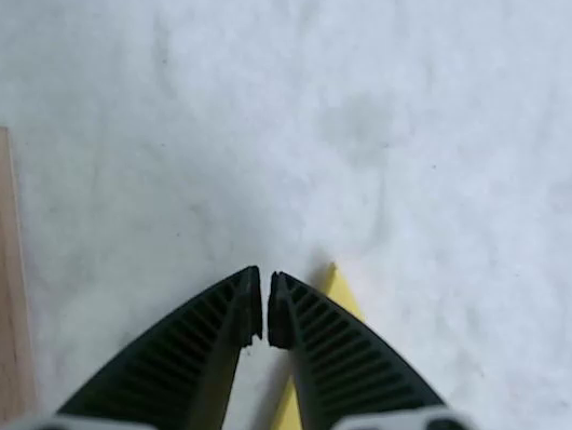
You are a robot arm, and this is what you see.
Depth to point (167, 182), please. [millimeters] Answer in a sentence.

That's 137 mm.

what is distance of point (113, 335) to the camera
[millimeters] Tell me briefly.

Approximately 144 mm.

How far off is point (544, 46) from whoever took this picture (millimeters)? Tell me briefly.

Maybe 132 mm.

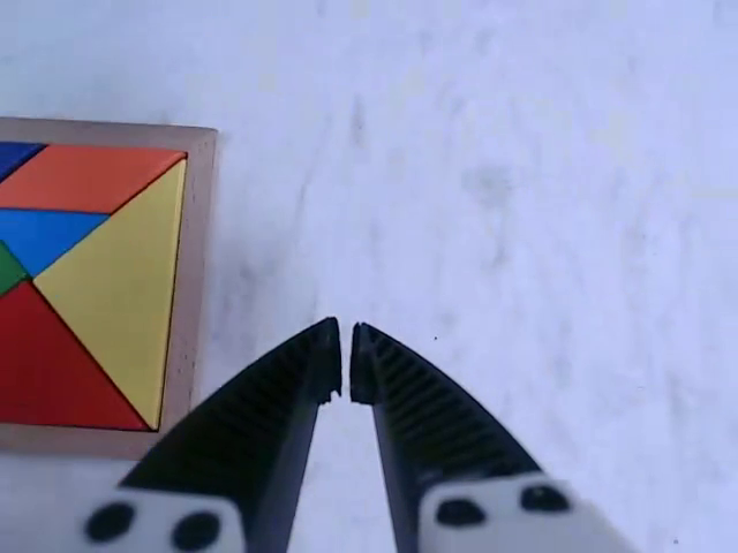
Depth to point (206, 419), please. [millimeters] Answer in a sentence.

That's 99 mm.

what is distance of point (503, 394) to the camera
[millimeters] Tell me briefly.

Approximately 193 mm.

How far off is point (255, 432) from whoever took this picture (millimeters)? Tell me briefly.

Maybe 96 mm.

